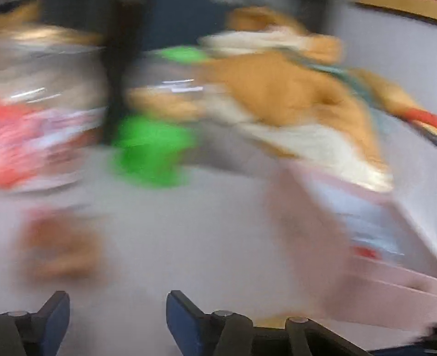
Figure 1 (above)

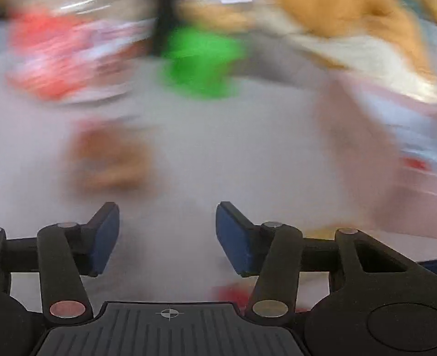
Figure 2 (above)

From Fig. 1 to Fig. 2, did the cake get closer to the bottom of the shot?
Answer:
no
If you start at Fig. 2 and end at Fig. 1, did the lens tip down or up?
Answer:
up
